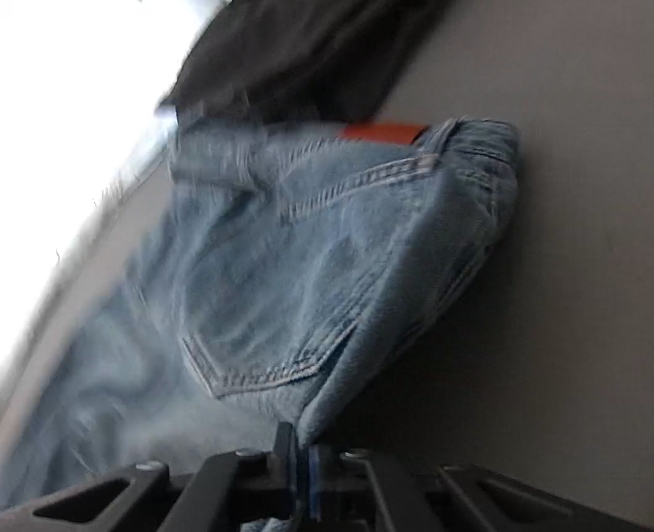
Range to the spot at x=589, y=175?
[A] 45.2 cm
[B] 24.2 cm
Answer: B
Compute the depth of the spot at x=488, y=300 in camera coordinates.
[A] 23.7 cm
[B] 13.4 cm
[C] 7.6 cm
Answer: A
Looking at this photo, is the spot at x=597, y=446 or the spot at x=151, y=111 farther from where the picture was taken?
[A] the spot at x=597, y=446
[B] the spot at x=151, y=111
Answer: B
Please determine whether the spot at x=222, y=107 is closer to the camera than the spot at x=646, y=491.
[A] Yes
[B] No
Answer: B
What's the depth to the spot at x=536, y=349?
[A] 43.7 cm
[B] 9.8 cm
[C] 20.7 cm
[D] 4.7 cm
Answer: C
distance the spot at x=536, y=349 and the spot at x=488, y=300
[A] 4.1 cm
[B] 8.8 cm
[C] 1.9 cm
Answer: A
